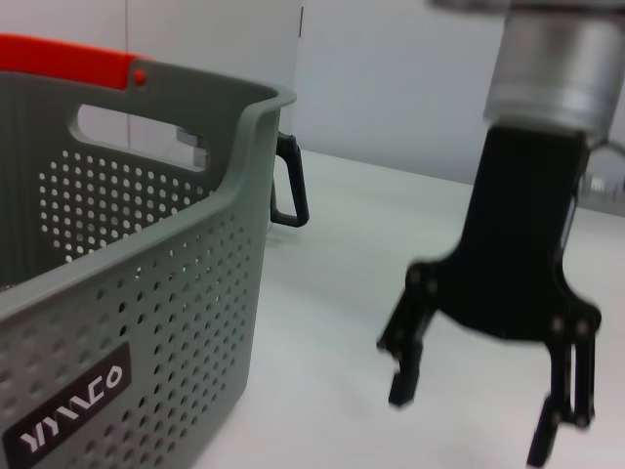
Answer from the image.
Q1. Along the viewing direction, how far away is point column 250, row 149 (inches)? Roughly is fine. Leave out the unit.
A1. 11

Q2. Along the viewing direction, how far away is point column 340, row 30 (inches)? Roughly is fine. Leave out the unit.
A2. 35

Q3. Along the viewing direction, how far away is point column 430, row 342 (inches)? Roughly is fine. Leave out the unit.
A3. 18

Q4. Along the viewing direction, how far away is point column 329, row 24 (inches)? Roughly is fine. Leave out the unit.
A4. 36

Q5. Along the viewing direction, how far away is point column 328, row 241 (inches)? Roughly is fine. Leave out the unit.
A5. 25

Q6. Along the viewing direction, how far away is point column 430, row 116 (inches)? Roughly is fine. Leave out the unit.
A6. 36

